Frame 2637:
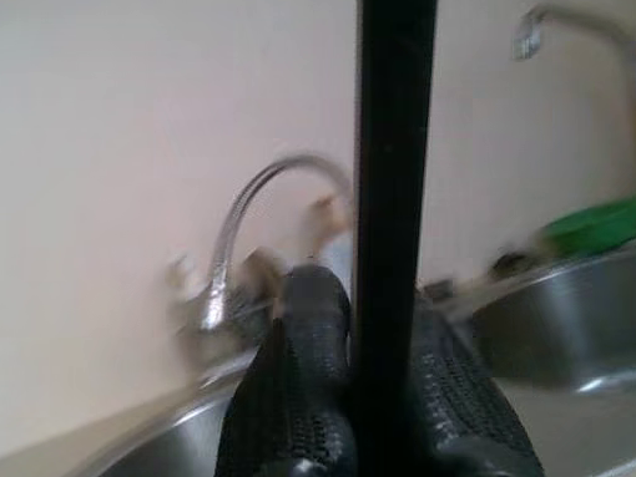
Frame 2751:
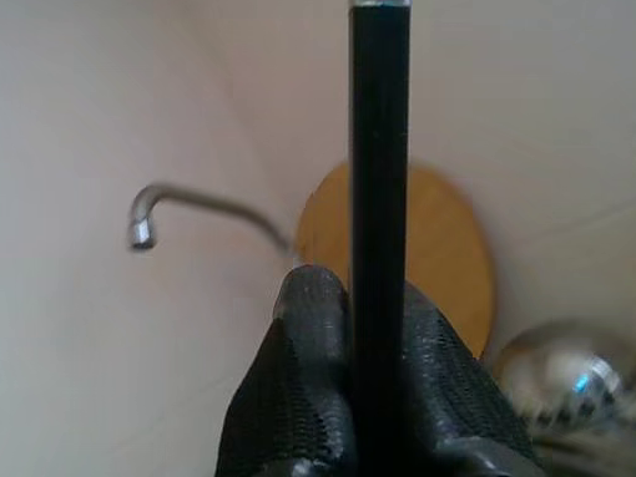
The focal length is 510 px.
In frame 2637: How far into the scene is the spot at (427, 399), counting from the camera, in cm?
6.1 centimetres
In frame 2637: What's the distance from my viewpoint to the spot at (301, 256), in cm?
72.4 centimetres
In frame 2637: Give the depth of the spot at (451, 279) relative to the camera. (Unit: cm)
75.8 centimetres
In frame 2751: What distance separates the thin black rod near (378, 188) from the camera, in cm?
6.1 centimetres
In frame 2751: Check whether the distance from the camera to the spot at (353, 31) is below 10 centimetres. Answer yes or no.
yes
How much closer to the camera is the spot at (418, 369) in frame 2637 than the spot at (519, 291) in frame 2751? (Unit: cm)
42.3 centimetres
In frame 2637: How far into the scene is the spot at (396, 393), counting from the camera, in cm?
6.2 centimetres
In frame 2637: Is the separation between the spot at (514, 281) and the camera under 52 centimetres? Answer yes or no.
no
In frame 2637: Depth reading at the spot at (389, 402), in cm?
6.2 centimetres
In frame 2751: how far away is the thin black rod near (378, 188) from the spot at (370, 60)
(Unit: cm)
1.5 centimetres
